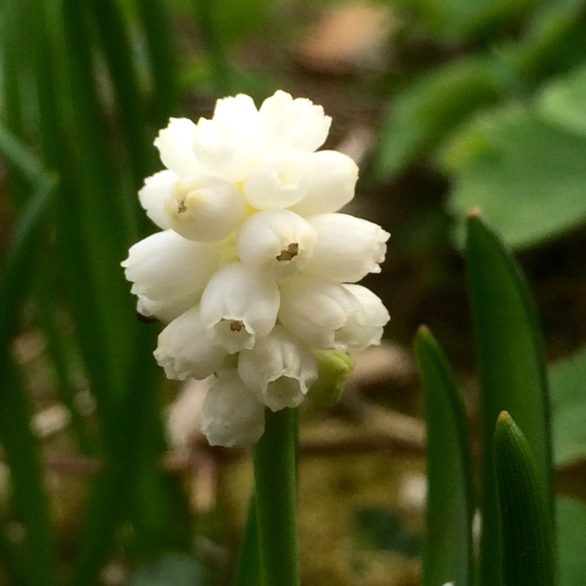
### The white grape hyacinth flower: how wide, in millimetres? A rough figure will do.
~16 millimeters

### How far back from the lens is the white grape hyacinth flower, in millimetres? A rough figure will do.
~67 millimeters

